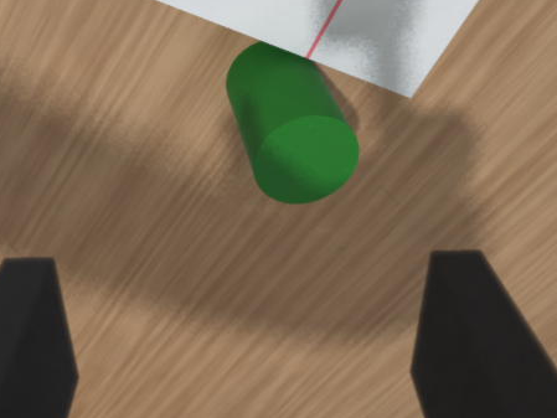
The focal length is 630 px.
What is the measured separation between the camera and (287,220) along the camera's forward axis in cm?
31.9

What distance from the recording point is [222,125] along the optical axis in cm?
27.3

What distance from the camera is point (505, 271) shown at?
38.6 centimetres

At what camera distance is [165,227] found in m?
0.303

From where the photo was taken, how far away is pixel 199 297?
341 millimetres

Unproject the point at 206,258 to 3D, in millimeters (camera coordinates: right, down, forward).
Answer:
(-37, 26, 323)

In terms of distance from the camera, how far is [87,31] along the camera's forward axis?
231 millimetres

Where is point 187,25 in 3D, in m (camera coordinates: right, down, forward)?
(-0.035, -0.071, 0.239)

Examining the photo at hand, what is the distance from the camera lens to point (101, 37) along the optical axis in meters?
0.234

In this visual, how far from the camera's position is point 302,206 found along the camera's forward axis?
1.033 ft
